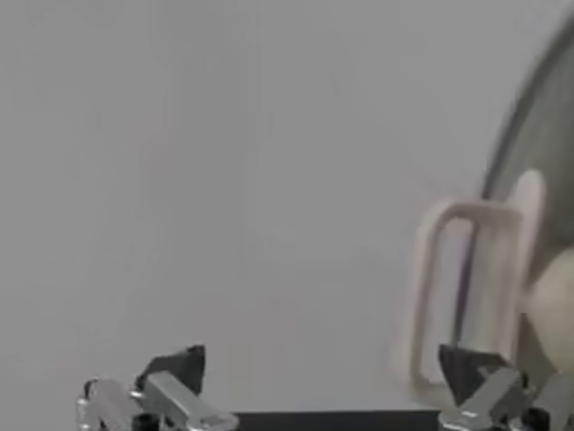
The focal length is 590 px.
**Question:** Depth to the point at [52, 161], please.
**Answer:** roughly 21.9 inches

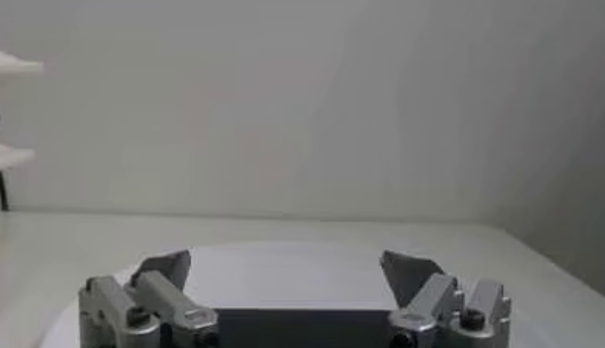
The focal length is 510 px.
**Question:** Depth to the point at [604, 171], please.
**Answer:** roughly 27.1 inches

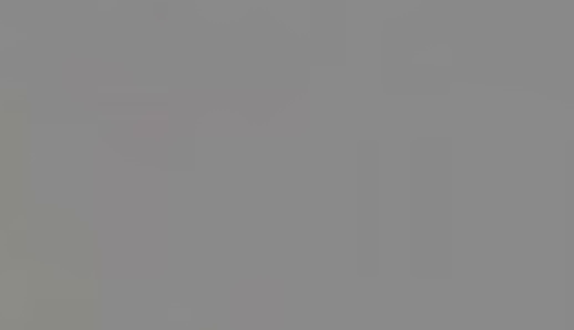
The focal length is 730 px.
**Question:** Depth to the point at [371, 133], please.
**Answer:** roughly 16.6 inches

